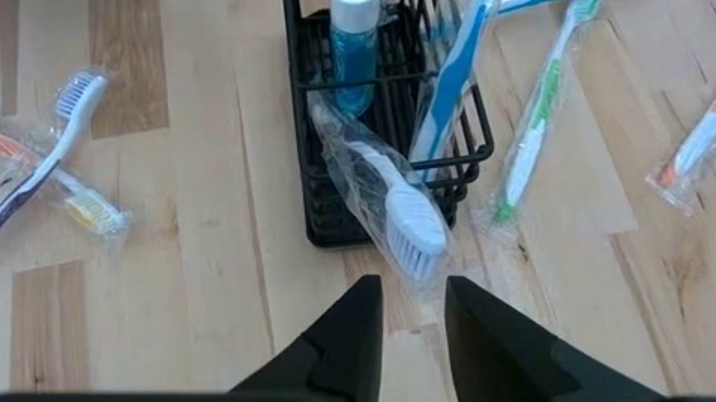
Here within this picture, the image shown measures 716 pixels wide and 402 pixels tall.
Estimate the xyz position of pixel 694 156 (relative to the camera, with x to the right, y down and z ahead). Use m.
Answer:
(0.209, -0.028, 0.297)

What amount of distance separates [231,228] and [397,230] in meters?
0.16

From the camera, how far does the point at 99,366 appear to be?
24.9 centimetres

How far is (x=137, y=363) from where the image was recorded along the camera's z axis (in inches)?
9.84

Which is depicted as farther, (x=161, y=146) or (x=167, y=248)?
(x=161, y=146)

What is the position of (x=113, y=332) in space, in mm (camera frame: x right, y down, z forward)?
(-128, 69, 255)

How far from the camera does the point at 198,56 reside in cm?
31.7

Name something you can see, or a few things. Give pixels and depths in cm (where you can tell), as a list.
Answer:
- wrapped toothbrush (391, 203): 14.4 cm
- caddy (323, 218)

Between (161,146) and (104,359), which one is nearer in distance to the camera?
(104,359)

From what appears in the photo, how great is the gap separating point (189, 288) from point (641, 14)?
34.9 cm

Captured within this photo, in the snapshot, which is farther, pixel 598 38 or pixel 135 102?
pixel 598 38

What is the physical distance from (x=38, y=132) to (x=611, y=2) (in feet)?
1.27

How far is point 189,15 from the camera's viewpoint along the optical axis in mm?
328

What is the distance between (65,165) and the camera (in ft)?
0.94

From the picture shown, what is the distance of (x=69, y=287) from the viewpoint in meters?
0.26

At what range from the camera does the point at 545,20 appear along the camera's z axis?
1.095 ft

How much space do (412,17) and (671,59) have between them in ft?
0.60

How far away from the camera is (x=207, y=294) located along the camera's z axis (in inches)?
10.36
